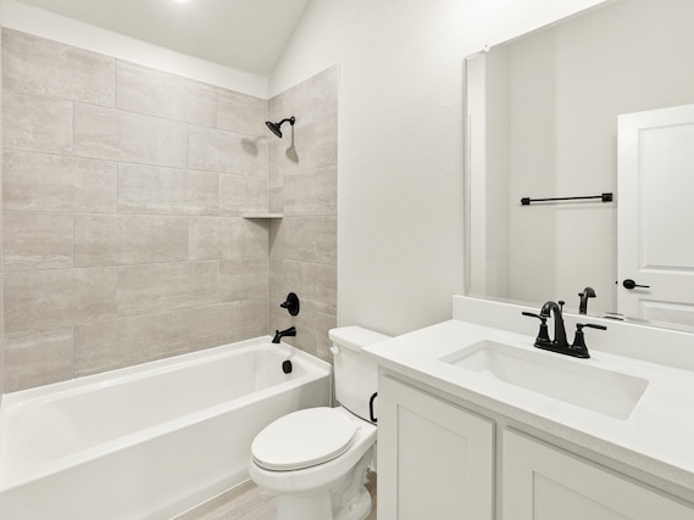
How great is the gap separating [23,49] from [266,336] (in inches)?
81.6

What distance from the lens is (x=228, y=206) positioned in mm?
2611

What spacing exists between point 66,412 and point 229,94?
81.9 inches

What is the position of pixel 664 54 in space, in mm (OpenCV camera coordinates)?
(908, -590, 1042)

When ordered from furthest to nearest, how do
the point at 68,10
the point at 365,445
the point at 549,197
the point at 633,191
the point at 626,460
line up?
the point at 68,10, the point at 365,445, the point at 549,197, the point at 633,191, the point at 626,460

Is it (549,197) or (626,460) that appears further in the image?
(549,197)

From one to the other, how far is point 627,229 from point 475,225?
1.69 ft

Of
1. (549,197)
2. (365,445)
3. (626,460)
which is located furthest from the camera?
(365,445)

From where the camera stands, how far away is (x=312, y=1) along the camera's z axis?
2314 mm

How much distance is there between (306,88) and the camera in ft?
7.83

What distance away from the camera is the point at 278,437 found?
60.5 inches

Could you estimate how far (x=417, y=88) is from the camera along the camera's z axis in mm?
1697

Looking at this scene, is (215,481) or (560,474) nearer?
(560,474)

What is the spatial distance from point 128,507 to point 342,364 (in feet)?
3.43

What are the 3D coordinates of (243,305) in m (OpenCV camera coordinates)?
(-0.72, 0.32, 2.70)

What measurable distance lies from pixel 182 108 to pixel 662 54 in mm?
2366

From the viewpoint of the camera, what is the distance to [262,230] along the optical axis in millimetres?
2778

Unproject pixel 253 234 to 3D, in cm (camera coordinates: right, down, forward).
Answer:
(-66, -18, 273)

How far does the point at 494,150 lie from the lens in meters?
1.45

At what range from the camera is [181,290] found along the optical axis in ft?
7.97

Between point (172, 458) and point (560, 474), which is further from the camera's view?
point (172, 458)

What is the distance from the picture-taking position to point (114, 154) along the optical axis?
7.11 feet

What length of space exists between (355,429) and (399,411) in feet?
1.88
